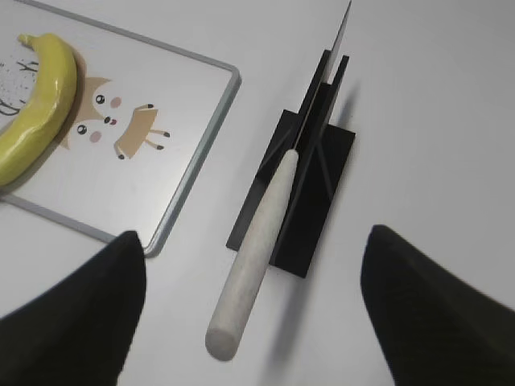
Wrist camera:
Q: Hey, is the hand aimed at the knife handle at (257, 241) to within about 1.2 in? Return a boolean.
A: False
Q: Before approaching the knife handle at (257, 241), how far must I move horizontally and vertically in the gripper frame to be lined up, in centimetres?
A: right by 0.3 and down by 5.3
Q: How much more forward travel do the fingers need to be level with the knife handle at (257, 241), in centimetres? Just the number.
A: 9.0
